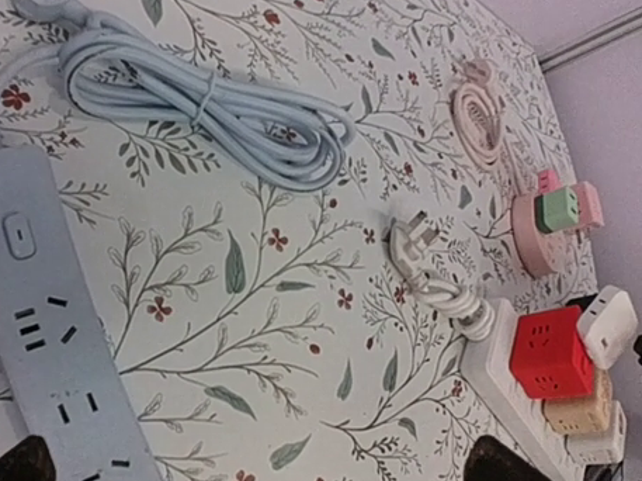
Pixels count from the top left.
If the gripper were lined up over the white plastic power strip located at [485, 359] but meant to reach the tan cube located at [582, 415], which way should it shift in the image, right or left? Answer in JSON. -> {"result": "right"}
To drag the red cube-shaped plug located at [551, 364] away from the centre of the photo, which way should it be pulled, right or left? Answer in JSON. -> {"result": "right"}
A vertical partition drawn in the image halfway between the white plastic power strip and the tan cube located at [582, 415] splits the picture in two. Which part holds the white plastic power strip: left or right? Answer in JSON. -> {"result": "left"}
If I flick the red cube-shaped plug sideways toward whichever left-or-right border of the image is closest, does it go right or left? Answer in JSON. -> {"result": "right"}
